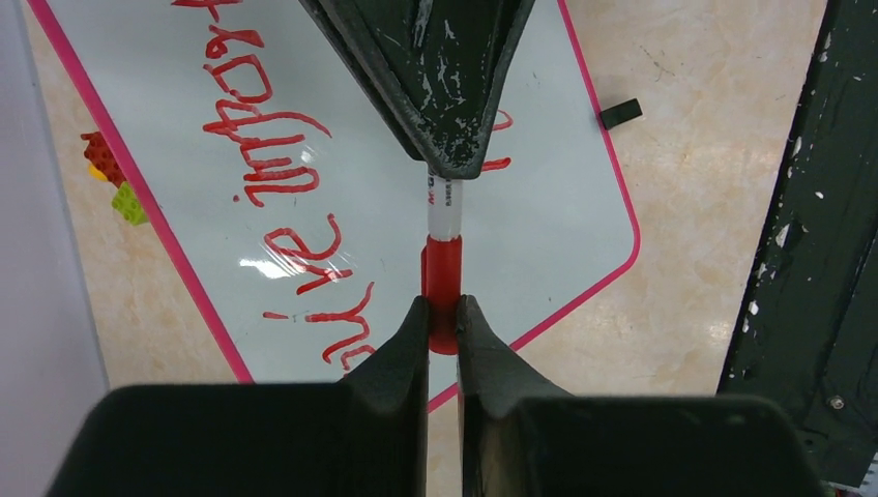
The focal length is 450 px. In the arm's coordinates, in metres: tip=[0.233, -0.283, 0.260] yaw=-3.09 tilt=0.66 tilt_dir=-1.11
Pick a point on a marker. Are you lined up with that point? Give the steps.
Marker: pixel (443, 251)
Where the gripper would land, going straight down: (513, 222)
Error right in the picture ≈ 0.002 m
Error up in the picture ≈ 0.022 m (measured in the arm's xy plane; from this camera angle, the point appears below the landing spot)
Picture right, in the arm's axes = (cos(yaw), sin(yaw)) = (cos(-3.09), sin(-3.09)) = (-0.999, -0.052)
Picture up, in the arm's axes = (-sin(yaw), cos(yaw)) = (0.052, -0.999)
Move = error right · picture right + error up · picture up = 0.002 · (-0.999, -0.052) + 0.022 · (0.052, -0.999) = (-0.001, -0.022) m
Target = tip + move = (0.233, -0.283) + (-0.001, -0.022) = (0.232, -0.305) m
Length of the move = √((-0.001)² + (-0.022)²) = 0.022 m
Lined up (within 0.02 m)? 0.022 ≥ 0.02, so no
